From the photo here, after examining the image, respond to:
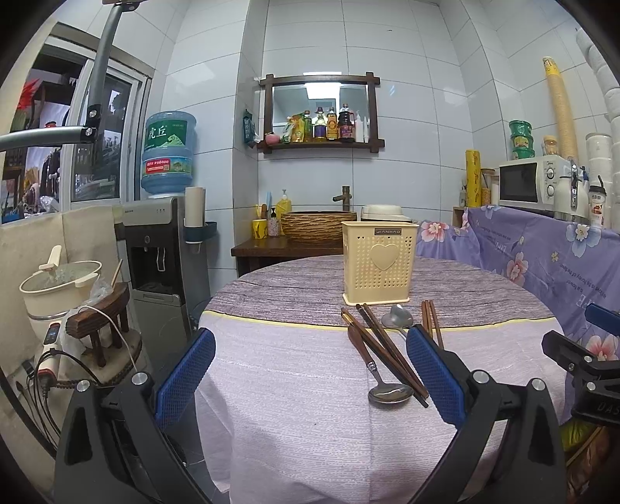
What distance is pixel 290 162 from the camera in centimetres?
138.5

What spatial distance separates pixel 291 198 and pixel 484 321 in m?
1.281

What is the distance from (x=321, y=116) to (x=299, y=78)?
1.086 feet

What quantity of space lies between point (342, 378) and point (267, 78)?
1.680 metres

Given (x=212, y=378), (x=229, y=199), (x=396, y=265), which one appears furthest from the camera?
(x=229, y=199)

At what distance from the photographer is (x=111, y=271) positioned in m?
0.771

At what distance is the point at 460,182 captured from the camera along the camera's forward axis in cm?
131.0

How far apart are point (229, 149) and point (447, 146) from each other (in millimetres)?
1343

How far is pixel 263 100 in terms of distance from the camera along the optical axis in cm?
127.9

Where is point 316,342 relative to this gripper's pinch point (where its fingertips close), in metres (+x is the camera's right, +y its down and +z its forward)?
(0.009, 0.083, 0.197)

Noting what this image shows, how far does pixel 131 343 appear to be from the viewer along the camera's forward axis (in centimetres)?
45.1

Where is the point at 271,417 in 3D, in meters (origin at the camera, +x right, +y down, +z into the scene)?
(-0.037, 0.152, 0.191)

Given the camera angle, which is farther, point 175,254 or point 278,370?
point 175,254

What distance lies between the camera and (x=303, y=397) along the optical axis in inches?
8.67

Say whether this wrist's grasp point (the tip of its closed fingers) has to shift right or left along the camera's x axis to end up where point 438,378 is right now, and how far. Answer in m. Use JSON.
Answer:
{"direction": "right", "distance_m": 0.048}

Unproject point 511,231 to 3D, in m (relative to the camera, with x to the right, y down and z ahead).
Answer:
(0.898, -0.129, 0.774)

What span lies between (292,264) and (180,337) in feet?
2.197

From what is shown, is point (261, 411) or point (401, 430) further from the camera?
point (261, 411)

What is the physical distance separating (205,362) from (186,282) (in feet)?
3.227

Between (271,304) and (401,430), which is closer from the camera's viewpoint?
(401,430)

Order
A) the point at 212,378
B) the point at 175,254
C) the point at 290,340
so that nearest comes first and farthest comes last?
1. the point at 212,378
2. the point at 290,340
3. the point at 175,254

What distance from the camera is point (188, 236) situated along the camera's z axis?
35.07 inches

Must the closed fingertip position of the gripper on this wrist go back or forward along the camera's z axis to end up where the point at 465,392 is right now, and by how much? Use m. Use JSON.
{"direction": "back", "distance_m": 0.074}

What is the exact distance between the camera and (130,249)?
2.814 feet

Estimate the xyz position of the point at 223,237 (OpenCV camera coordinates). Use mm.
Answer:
(-429, -113, 1110)

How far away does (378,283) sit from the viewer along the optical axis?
1.429 feet

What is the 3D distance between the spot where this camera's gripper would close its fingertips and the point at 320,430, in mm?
129
